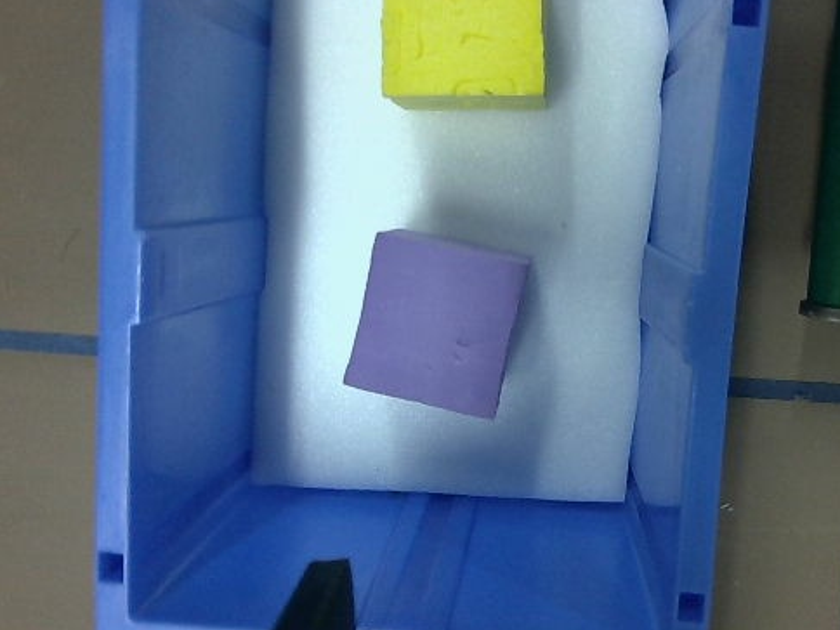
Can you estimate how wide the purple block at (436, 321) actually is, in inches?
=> Looks like 2.2 inches.
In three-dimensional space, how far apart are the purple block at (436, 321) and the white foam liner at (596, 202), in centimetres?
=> My estimate is 9.7 centimetres.
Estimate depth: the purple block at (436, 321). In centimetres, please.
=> 29.8 centimetres from the camera.
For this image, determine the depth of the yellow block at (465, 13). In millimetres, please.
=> Close to 288 millimetres.
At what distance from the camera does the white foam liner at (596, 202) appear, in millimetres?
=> Roughly 352 millimetres.
